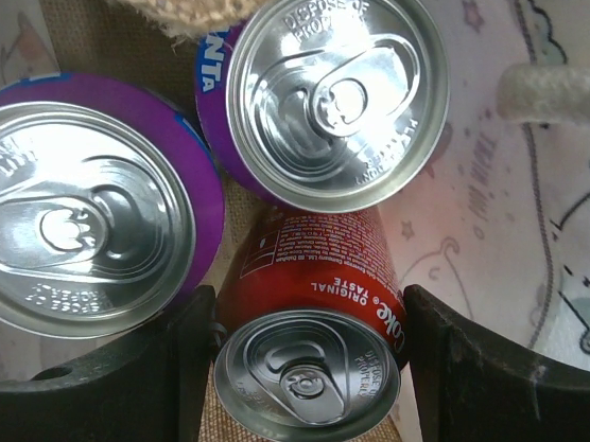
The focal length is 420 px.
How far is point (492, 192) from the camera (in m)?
0.109
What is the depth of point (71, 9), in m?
0.164
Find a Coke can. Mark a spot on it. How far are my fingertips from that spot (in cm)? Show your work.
Where the fingertips would meet: pixel (310, 292), depth ≈ 15.0 cm
Coke can: pixel (310, 311), depth ≈ 11.2 cm
Ahead = object depth − fingertip depth = 11.2 − 15.0 = -3.8 cm
Right of the fingertips ≈ 0.0 cm
Down from the fingertips ≈ 0.1 cm
Distance = √(ahead² + right² + down²) = √((-3.8)² + 0.0² + 0.1²) = 3.8 cm
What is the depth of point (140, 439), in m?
0.081
